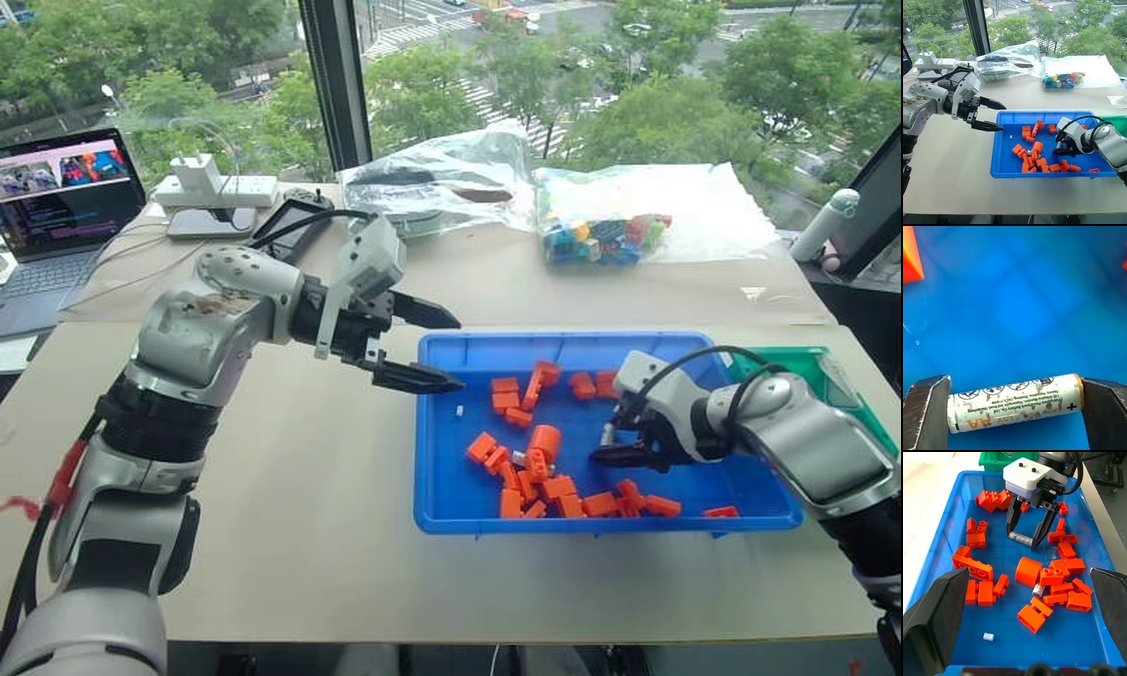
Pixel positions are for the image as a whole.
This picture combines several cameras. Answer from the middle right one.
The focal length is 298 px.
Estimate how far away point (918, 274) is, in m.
0.111
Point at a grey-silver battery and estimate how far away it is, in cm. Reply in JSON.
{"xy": [1015, 402], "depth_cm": 10.5}
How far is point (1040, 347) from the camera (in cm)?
11.7
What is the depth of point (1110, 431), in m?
0.084
